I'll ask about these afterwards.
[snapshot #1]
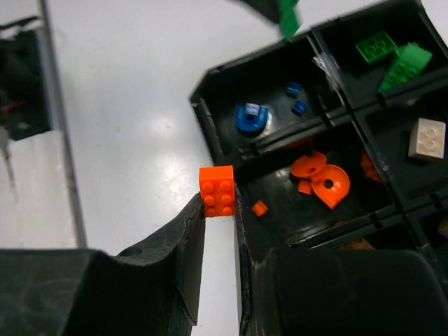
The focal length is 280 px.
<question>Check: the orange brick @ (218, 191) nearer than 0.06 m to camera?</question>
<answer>No.</answer>
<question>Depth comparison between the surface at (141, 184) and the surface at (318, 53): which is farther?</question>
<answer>surface at (141, 184)</answer>
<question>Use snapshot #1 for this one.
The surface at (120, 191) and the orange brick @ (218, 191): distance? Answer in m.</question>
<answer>0.318</answer>
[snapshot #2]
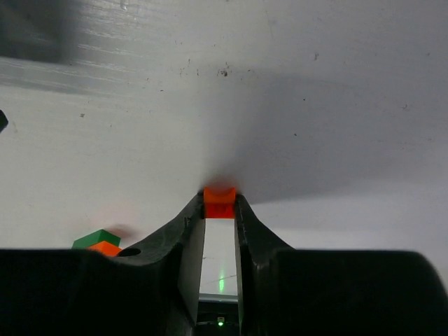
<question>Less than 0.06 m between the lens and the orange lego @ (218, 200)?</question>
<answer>No.</answer>
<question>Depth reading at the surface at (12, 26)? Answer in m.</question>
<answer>0.081</answer>
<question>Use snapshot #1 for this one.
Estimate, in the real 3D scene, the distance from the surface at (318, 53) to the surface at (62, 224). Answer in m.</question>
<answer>0.431</answer>
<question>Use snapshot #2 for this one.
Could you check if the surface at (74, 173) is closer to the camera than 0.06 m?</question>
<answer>No.</answer>
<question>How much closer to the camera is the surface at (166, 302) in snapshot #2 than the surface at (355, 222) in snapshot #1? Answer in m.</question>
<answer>0.229</answer>
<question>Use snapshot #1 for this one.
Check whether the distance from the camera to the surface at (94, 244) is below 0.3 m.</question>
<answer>No.</answer>
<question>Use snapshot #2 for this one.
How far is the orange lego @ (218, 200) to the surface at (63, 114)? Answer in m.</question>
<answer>0.077</answer>
